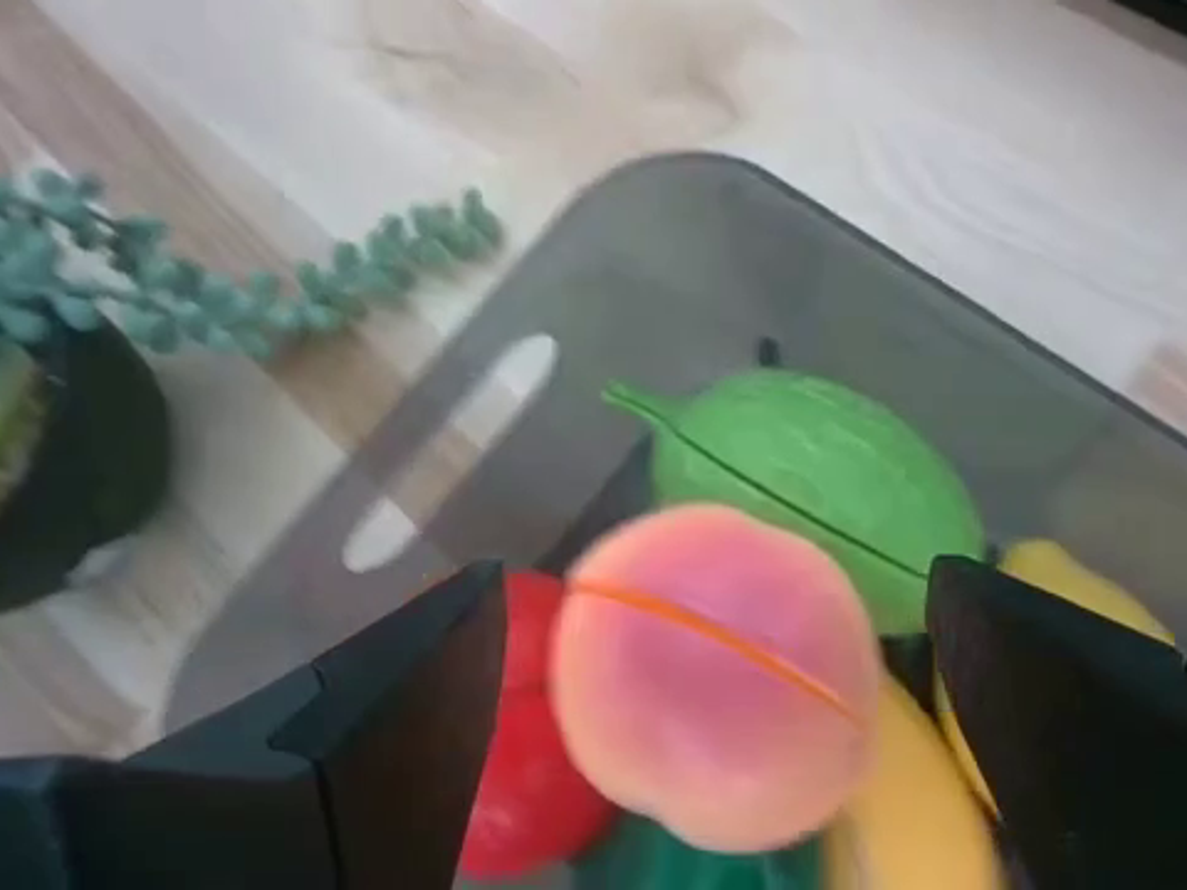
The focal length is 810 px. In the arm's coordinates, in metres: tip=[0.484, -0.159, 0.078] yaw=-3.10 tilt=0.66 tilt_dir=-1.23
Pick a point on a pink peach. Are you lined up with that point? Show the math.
Pink peach: pixel (710, 673)
Where the gripper would land if it went straight down: (729, 593)
Error right in the image ~ -0.003 m
Error up in the image ~ -0.011 m
Image right, in the arm's axes = (cos(yaw), sin(yaw)) = (cos(-3.10), sin(-3.10)) = (-0.999, -0.042)
Image up, in the arm's axes = (-sin(yaw), cos(yaw)) = (0.042, -0.999)
Move = error right * image right + error up * image up = -0.003 * (-0.999, -0.042) + (-0.011) * (0.042, -0.999) = (0.003, 0.011) m
Goal = tip + move = (0.484, -0.159) + (0.003, 0.011) = (0.487, -0.148) m
Distance to move = sqrt(0.003**2 + 0.011**2) = 0.011 m
Lined up (within 0.02 m)? 0.011 < 0.02, so yes
